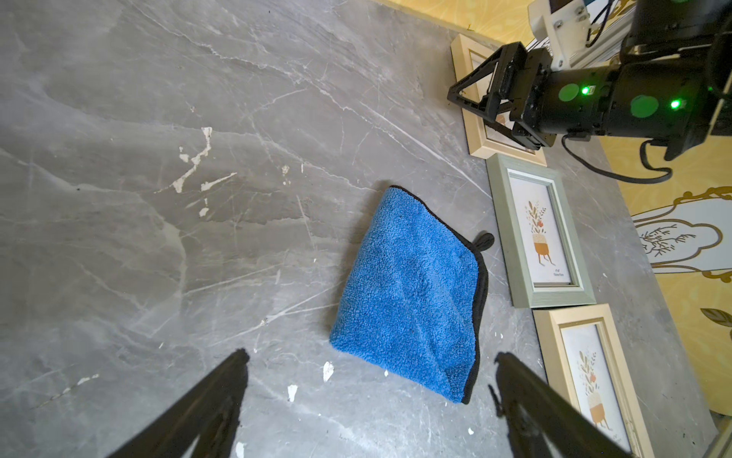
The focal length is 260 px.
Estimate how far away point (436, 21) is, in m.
0.43
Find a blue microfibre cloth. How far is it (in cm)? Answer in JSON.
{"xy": [413, 301], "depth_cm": 23.5}
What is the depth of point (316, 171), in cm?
25.5
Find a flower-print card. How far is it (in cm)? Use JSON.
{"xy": [542, 245], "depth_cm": 36.5}
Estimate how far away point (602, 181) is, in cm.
52.4
